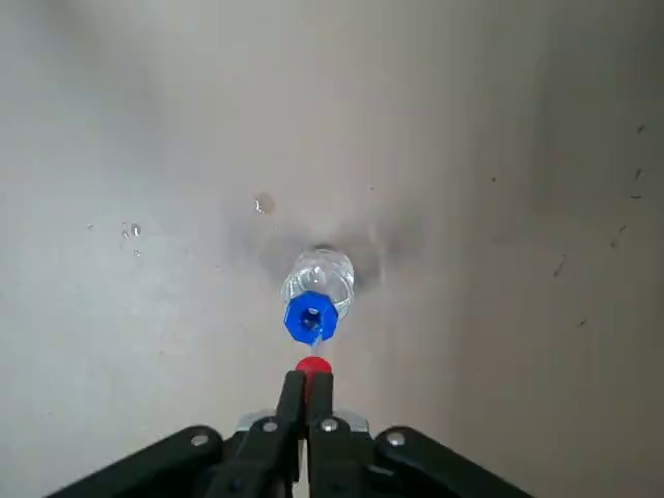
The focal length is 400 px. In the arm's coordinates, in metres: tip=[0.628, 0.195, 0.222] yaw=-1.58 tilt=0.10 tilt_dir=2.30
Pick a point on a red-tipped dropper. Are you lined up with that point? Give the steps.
Red-tipped dropper: at (312, 366)
Spot straight below the gripper: (334, 299)
Gap right in the image ≈ 0.001 m
Gap up in the image ≈ 0.009 m (as if seen from straight overhead; perspective puts the point's pixel below the landing spot)
Image right, in the arm's axes = (cos(yaw), sin(yaw)) = (cos(-1.58), sin(-1.58)) = (-0.009, -1.000)
Image up, in the arm's axes = (-sin(yaw), cos(yaw)) = (1.000, -0.009)
Move = gap right · image right + gap up · image up = 0.001 · (-0.009, -1.000) + 0.009 · (1.000, -0.009) = (0.009, -0.001) m
Target = tip + move = (0.628, 0.195) + (0.009, -0.001) = (0.637, 0.194) m
Distance to move = √(0.009² + (-0.001)²) = 0.009 m
Lined up (within 0.02 m)? 0.009 < 0.02, so yes
